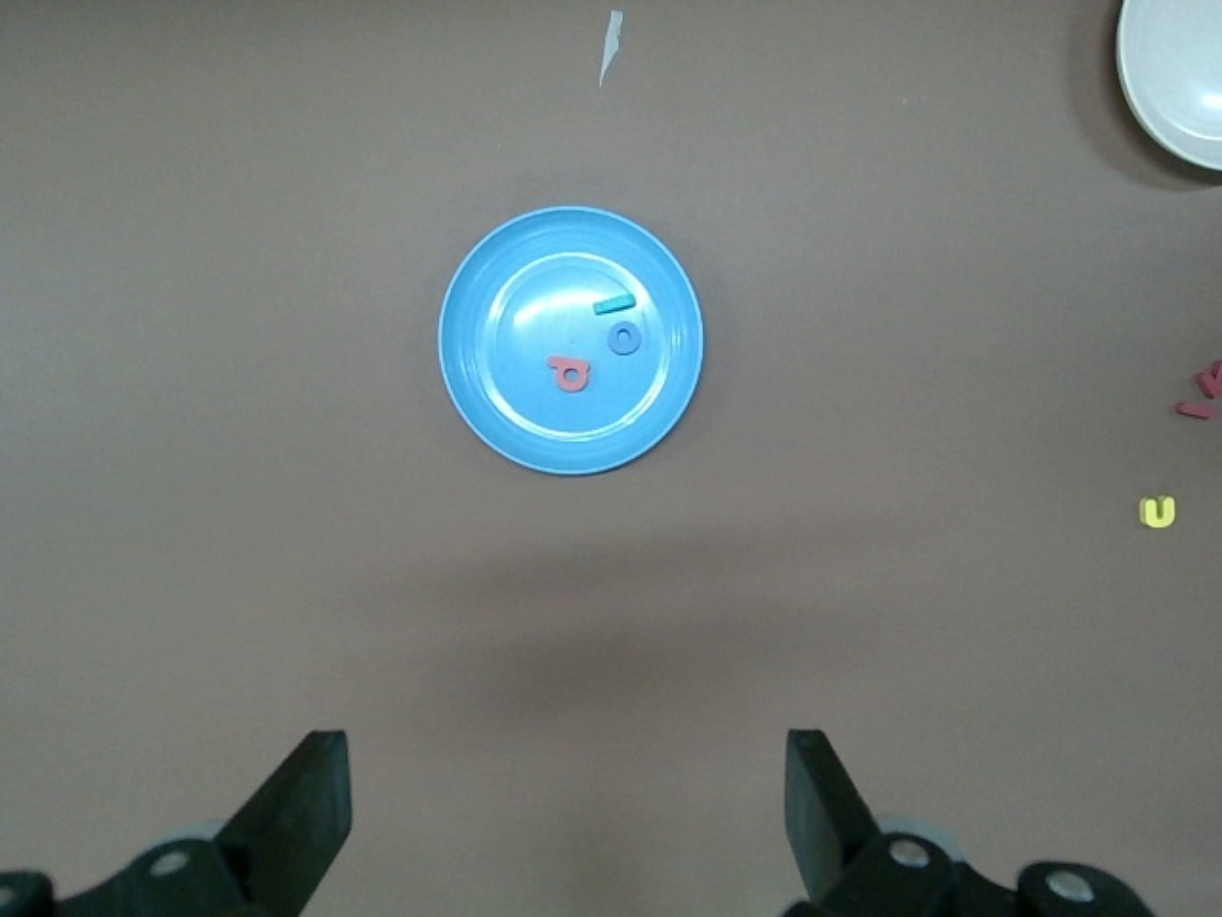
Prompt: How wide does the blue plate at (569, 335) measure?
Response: 7.7 inches

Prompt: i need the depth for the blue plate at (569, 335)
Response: 22.4 inches

